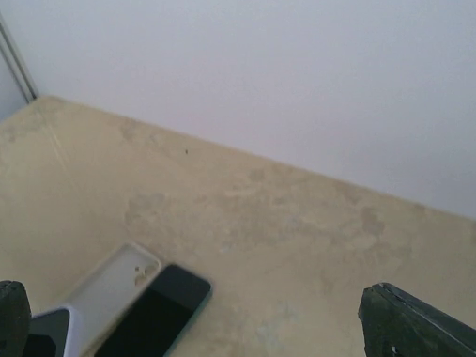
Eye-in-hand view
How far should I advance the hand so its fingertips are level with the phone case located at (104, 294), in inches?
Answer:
10.9 inches
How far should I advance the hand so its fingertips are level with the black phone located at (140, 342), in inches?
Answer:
8.3 inches
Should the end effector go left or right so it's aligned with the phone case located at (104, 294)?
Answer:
Left
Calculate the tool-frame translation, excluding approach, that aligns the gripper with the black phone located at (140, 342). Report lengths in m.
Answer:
Left by 0.060 meters, down by 0.271 meters
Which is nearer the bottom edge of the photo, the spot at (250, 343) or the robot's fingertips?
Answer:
The spot at (250, 343)
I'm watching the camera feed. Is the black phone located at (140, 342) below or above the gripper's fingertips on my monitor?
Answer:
Below
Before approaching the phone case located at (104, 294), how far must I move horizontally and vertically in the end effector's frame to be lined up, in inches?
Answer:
Left by 4.5 inches, down by 10.5 inches
